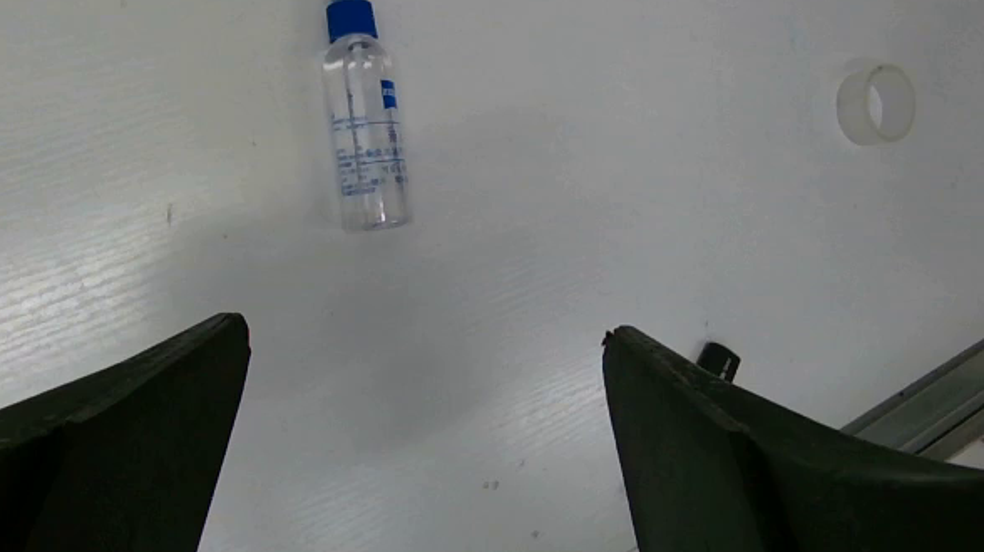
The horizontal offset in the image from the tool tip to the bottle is 3.7 centimetres left.
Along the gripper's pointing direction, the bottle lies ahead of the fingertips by 17.7 centimetres.
